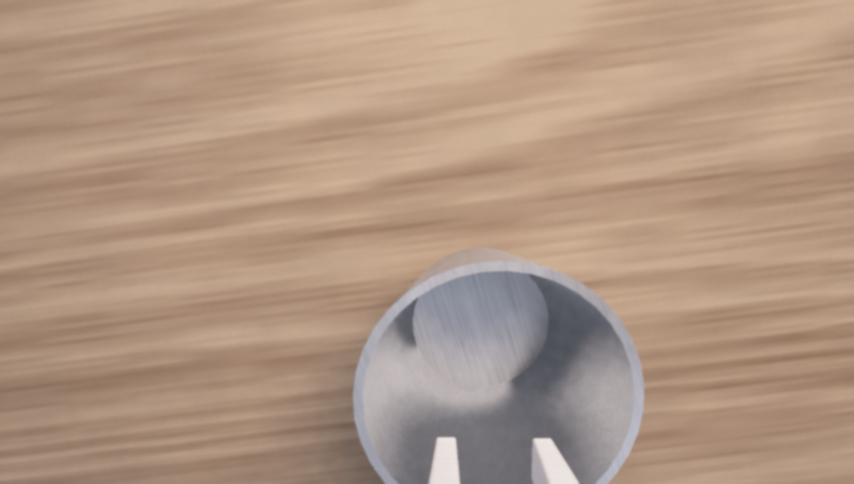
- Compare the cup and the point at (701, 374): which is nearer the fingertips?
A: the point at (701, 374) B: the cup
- B: the cup
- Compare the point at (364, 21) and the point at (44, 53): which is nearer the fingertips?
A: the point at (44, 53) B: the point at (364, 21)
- B: the point at (364, 21)
